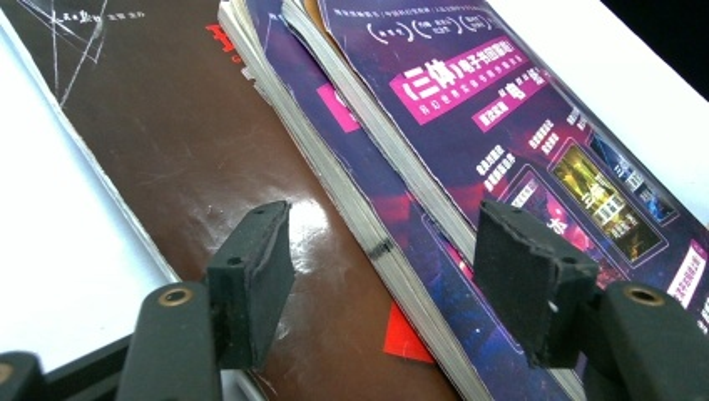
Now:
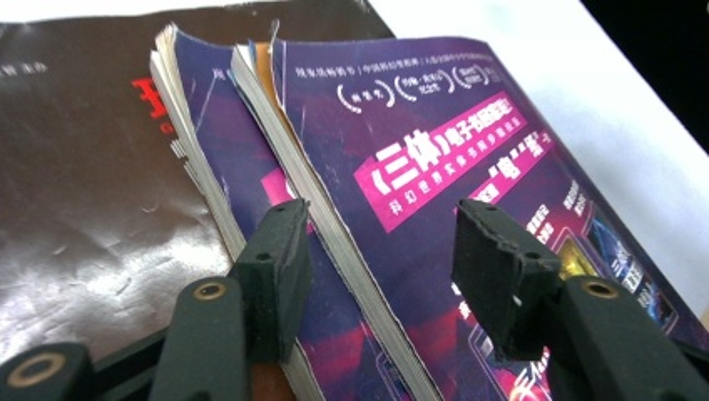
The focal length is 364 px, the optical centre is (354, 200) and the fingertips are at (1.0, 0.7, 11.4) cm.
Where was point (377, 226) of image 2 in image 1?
[411, 119]
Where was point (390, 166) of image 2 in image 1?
[416, 82]
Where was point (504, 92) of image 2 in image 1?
[505, 36]
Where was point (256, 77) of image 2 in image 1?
[305, 13]
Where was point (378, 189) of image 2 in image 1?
[409, 96]
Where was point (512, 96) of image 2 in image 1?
[512, 39]
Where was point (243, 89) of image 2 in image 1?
[294, 25]
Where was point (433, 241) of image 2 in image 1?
[458, 136]
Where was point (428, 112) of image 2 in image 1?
[442, 47]
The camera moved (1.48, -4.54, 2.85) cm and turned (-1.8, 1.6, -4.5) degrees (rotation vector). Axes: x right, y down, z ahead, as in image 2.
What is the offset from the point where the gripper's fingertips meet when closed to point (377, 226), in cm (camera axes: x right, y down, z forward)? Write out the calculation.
Match in image 1: (411, 119)
Lens distortion: small
Corrected for the turn = (411, 119) rotated by (1.8, -1.6, 4.5) degrees = (408, 112)
Shift in y = 112 - 226 = -114 px
Pixels from centre = 112 - 200 = -88 px
Depth = (focal length * move down - pixels from centre * move ahead) / shift = (364 * (-4.54) - (-88) * 2.85) / (-114) = (-1652.56 - (-250.8)) / (-114) = -1401.76 / (-114) = 12.3 cm
Right of the camera = (x - centre x) * depth / focal length = (377 - 354) * 12.3 / 364 = 0.8 cm
Down from the camera = (y - centre y) * depth / focal length = (226 - 200) * 12.3 / 364 = 0.9 cm
From the fingertips = (right, down, depth) - fingertips = (0.8, 0.9, 12.3) - (1.0, 0.7, 11.4) = (-0.2, 0.2, 0.9) cm
Between the fingers? maybe
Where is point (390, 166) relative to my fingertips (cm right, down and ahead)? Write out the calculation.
Match in image 1: (416, 82)
Lens distortion: small
Corrected for the turn = (416, 82) rotated by (1.8, -1.6, 4.5) degrees = (416, 75)
Shift in y = 75 - 166 = -91 px
Pixels from centre = 75 - 200 = -125 px
Depth = (focal length * move down - pixels from centre * move ahead) / shift = (364 * (-4.54) - (-125) * 2.85) / (-91) = (-1652.56 - (-356.25)) / (-91) = -1296.31 / (-91) = 14.2 cm
Right of the camera = (x - centre x) * depth / focal length = (390 - 354) * 14.2 / 364 = 1.4 cm
Down from the camera = (y - centre y) * depth / focal length = (166 - 200) * 14.2 / 364 = -1.3 cm
From the fingertips = (right, down, depth) - fingertips = (1.4, -1.3, 14.2) - (1.0, 0.7, 11.4) = (0.4, -2.0, 2.8) cm
Between the fingers? no
